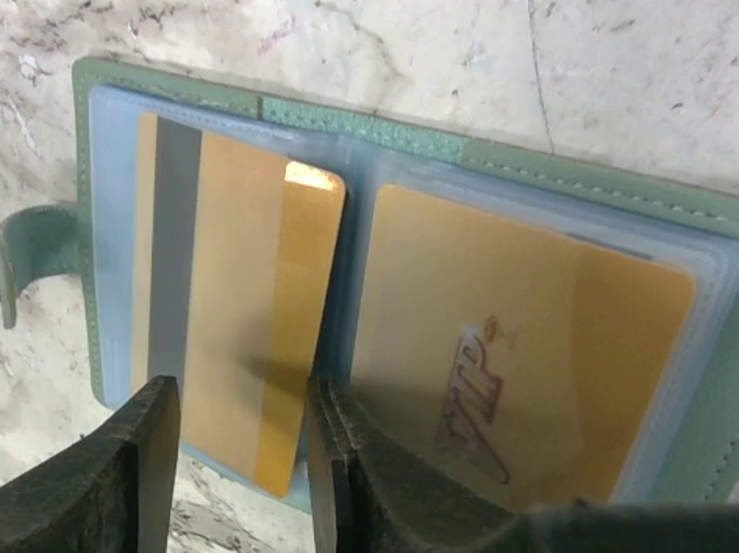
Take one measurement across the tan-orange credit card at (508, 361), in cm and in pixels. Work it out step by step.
Physical size ~ 5.4 cm
Edge pixels: (360, 316), (648, 404)
Size in the image = sqrt((648 - 360)**2 + (404 - 316)**2) = 301 px
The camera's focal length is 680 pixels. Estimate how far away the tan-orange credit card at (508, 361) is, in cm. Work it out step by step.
Depth = focal length * physical size / size in the image = 680 * 5.4 / 301 = 12.2 cm
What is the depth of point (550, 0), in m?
0.107
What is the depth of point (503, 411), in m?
0.126
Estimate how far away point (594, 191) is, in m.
0.113
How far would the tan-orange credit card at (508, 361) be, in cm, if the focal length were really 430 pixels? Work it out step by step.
Depth = focal length * physical size / size in the image = 430 * 5.4 / 301 = 7.7 cm
